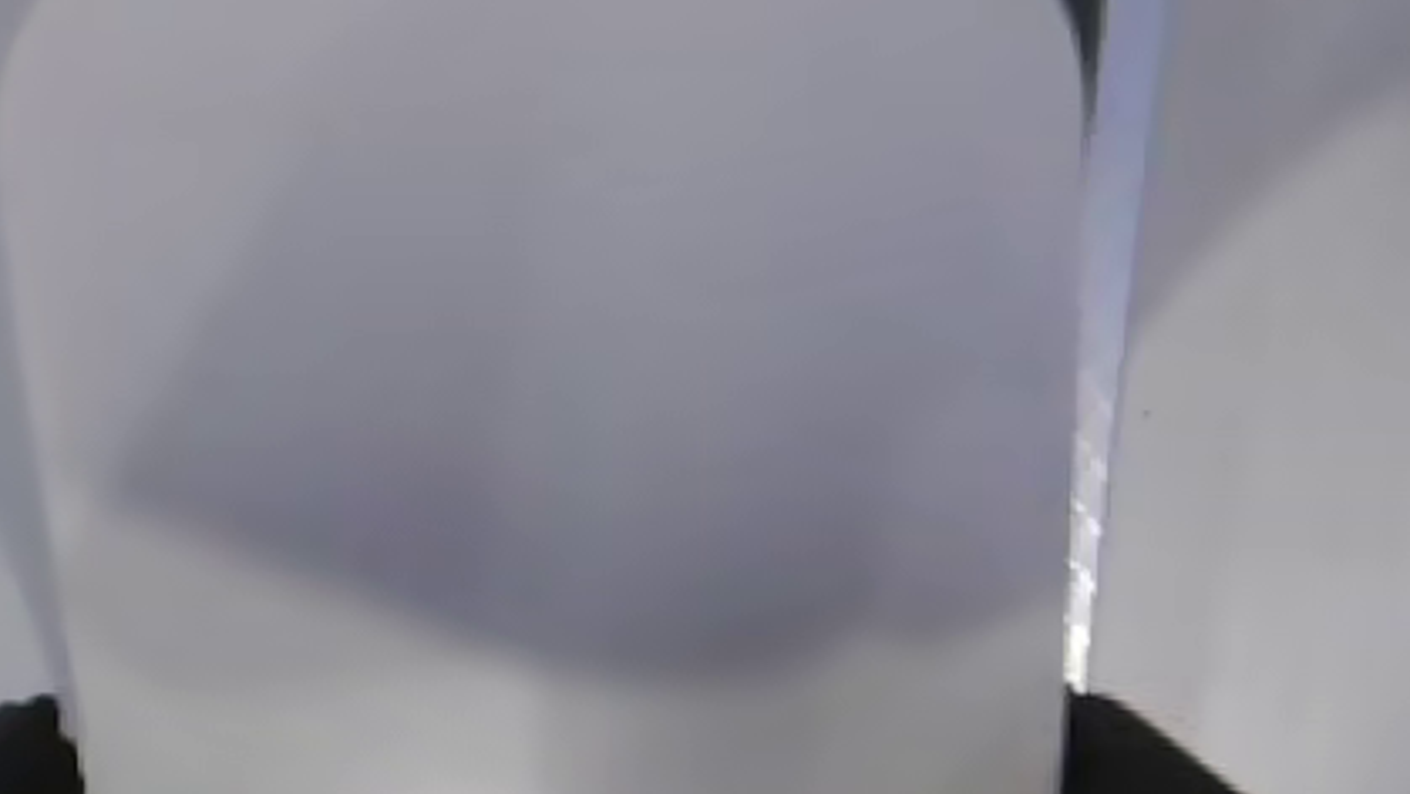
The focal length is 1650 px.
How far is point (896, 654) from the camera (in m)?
0.10
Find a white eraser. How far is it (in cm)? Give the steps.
Location: (553, 553)
Edge pixels: (58, 583), (1061, 583)
Size in the image = 1061 − 58 = 1003 px
Real size ≈ 6.0 cm
Distance = focal length × real size / size in the image = 1650 × 6.0 / 1003 = 9.9 cm
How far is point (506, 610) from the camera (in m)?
0.10
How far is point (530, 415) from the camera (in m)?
0.10
